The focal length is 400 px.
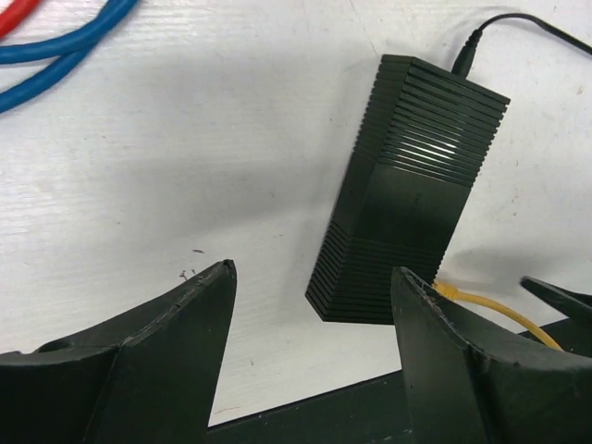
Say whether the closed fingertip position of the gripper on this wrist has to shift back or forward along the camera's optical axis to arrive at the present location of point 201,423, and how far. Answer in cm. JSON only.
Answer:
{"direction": "back", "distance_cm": 3.4}

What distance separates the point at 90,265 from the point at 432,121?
0.18m

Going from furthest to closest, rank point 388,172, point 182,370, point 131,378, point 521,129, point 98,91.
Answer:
1. point 521,129
2. point 388,172
3. point 98,91
4. point 182,370
5. point 131,378

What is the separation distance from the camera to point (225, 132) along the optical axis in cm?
19.1

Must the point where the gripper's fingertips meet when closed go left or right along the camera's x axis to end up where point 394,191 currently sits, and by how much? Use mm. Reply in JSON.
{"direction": "right", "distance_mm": 44}

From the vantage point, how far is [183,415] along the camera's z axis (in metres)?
0.10

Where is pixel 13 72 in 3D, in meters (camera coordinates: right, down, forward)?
(-0.107, -0.057, 0.159)

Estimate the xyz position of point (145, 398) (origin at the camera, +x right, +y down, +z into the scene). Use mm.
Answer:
(-30, 35, 81)

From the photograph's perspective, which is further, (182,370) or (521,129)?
(521,129)

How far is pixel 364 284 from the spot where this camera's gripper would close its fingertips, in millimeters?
74

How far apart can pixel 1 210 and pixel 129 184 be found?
0.166 feet

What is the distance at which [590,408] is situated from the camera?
39mm

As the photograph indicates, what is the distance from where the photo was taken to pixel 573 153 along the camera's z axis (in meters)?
0.26

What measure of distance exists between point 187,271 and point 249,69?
0.341 feet

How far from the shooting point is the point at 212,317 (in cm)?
12.4

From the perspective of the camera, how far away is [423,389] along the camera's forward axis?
96mm

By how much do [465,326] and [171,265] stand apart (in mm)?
158

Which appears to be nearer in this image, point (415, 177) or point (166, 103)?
point (166, 103)

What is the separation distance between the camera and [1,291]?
0.19 metres

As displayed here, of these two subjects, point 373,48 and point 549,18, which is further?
point 549,18

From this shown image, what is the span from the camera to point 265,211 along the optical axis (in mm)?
211

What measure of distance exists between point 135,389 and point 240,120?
0.14 metres

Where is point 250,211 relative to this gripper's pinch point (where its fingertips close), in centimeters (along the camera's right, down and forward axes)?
(-2.9, -2.4, 6.0)

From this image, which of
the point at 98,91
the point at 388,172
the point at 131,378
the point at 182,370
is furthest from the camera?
the point at 388,172

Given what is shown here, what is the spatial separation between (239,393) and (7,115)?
0.19 metres

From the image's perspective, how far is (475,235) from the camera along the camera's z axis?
0.26m

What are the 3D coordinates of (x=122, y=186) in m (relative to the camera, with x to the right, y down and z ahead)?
(-0.078, -0.016, 0.186)
